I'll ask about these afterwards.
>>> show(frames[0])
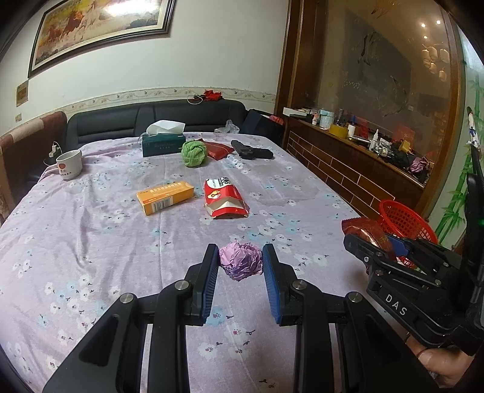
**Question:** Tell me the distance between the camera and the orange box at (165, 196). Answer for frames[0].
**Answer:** 30.9 cm

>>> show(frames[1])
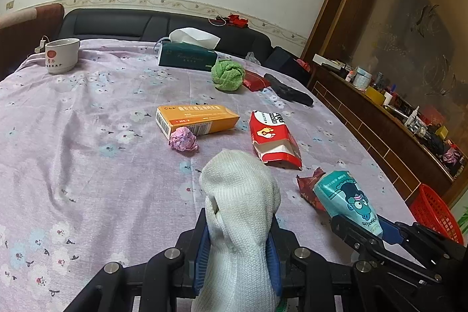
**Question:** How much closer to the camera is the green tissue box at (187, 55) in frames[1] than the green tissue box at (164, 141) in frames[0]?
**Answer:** 8.1 cm

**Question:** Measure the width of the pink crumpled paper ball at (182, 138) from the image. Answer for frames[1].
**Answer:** 3.1 cm

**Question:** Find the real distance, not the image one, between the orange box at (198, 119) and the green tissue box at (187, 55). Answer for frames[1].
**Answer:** 29.2 cm

